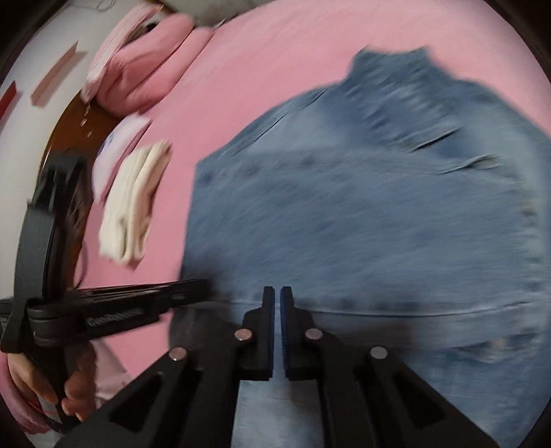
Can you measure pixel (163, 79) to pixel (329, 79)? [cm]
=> That's roughly 89.3 cm.
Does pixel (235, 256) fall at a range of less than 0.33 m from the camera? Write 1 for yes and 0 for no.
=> 1
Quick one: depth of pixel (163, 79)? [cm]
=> Estimated at 68.6 cm.
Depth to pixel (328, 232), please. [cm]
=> The depth is 18.7 cm.
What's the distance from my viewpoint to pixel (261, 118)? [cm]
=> Somewhere near 29.2 cm.
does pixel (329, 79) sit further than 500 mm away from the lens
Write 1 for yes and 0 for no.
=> 0
